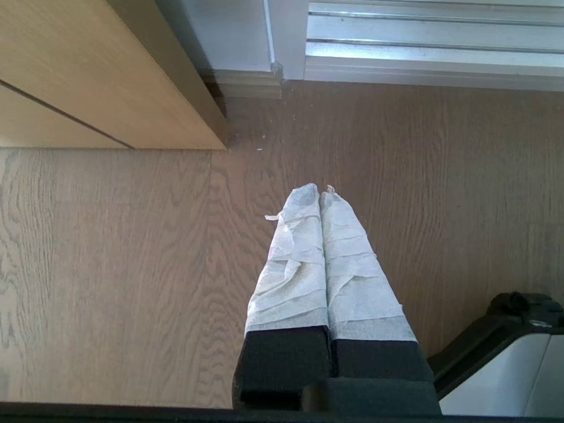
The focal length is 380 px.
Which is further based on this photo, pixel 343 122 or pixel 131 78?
pixel 343 122

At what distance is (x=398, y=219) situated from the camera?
65.1cm

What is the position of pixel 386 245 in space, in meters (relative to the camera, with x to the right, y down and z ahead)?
(0.176, 0.059, 0.650)

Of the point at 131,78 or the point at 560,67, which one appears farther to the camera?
the point at 560,67

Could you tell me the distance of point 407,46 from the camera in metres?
0.594

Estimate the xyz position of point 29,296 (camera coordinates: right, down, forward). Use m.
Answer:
(-0.443, 0.150, 0.656)

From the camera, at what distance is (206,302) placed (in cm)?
64.6

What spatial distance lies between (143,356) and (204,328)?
0.116 metres

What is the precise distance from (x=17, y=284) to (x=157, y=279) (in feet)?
0.819

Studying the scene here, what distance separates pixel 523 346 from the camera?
0.378 meters

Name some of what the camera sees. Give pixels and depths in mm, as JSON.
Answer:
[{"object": "light wooden panel", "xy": [50, 76], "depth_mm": 329}]

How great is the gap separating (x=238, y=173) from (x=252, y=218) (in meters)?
0.082

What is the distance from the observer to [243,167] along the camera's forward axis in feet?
2.161

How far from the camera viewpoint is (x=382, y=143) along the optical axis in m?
0.657

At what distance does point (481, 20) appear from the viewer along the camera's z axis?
0.587 meters

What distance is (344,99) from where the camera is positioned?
66.2 cm

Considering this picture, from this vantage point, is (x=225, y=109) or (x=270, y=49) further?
(x=225, y=109)

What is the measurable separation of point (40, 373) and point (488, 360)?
2.289 ft
